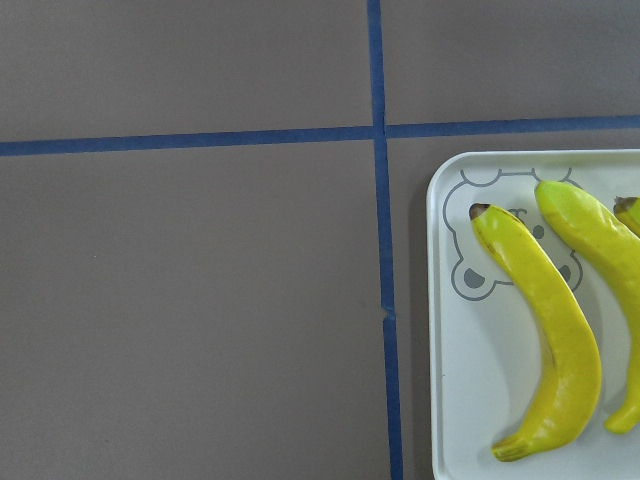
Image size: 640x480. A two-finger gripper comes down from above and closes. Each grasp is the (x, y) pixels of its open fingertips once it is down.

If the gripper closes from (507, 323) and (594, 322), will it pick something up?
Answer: Yes

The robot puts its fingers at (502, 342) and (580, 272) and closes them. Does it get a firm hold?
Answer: Yes

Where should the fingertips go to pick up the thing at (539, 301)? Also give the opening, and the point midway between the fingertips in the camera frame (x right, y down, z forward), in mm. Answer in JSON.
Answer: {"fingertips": [[514, 330], [590, 319]], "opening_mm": 59, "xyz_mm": [174, 62, 349]}

